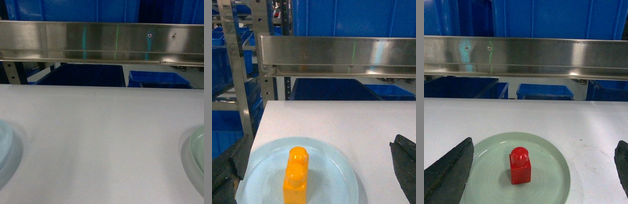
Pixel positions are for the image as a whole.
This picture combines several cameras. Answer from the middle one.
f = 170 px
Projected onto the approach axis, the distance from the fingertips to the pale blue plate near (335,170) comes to 115 mm.
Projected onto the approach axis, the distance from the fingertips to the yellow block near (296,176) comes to 67 mm.
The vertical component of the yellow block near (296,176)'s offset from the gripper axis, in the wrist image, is 119 mm down.
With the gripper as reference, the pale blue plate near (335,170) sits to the right.
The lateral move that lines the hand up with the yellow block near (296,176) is 19 mm left.
